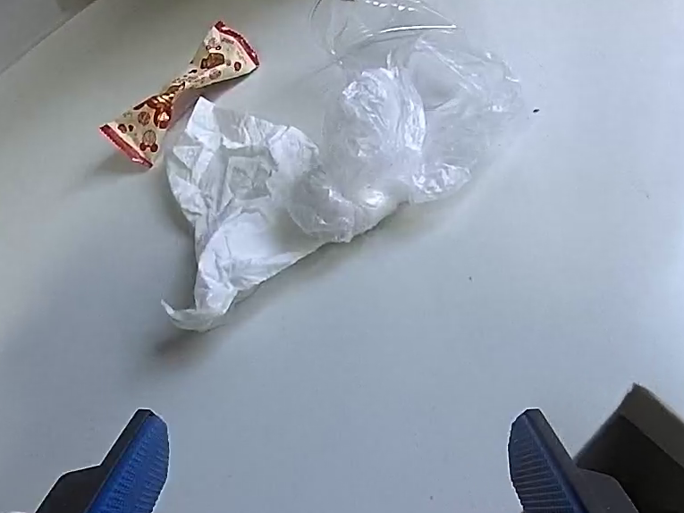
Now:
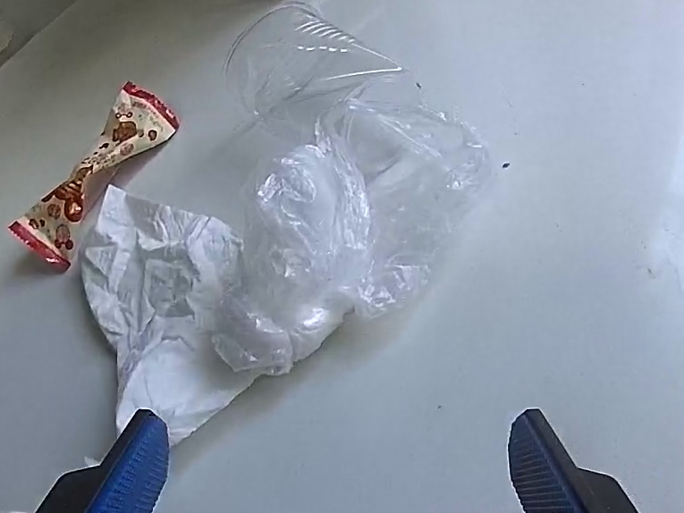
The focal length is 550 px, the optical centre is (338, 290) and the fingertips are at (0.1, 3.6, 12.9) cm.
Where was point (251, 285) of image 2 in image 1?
[327, 166]
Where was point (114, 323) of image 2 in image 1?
[195, 205]
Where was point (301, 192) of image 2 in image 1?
[376, 96]
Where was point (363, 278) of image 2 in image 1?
[417, 171]
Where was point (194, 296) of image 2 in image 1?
[272, 181]
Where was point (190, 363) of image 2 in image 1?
[264, 232]
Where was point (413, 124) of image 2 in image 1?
[464, 64]
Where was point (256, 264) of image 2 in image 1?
[333, 150]
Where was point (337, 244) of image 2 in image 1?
[399, 142]
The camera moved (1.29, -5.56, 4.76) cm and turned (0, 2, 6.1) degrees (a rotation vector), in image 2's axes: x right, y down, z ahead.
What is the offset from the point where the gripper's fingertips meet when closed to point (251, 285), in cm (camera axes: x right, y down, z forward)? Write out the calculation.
Match in image 1: (327, 166)
Lens distortion: small
Corrected for the turn = (327, 166) rotated by (0, -2, -6.1) degrees = (295, 169)
Parallax in y = 169 - 285 = -116 px
Pixels from centre = 169 - 290 = -121 px
Depth = (focal length * move down - pixels from centre * move ahead) / parallax = (550 * (-5.56) - (-121) * 4.76) / (-116) = (-3058 - (-575.96)) / (-116) = -2482.04 / (-116) = 21.4 cm
Right of the camera = (x - centre x) * depth / focal length = (251 - 338) * 21.4 / 550 = -3.4 cm
Down from the camera = (y - centre y) * depth / focal length = (285 - 290) * 21.4 / 550 = -0.2 cm
Offset = (right, down, depth) - fingertips = (-3.4, -0.2, 21.4) - (0.1, 3.6, 12.9) = (-3.5, -3.8, 8.5) cm
Between the fingers? no
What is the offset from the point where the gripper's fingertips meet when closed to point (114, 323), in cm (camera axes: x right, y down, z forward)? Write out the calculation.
Match in image 1: (195, 205)
Lens distortion: large, but it has little effect on this depth
Corrected for the turn = (195, 205) rotated by (0, -2, -6.1) degrees = (166, 221)
Parallax in y = 221 - 323 = -102 px
Pixels from centre = 221 - 290 = -69 px
Depth = (focal length * move down - pixels from centre * move ahead) / parallax = (550 * (-5.56) - (-69) * 4.76) / (-102) = (-3058 - (-328.44)) / (-102) = -2729.56 / (-102) = 26.8 cm
Right of the camera ≈ -11.6 cm
Down from the camera ≈ 1.7 cm
Offset = (right, down, depth) - fingertips = (-11.6, 1.7, 26.8) - (0.1, 3.6, 12.9) = (-11.7, -1.9, 13.9) cm
Between the fingers? no
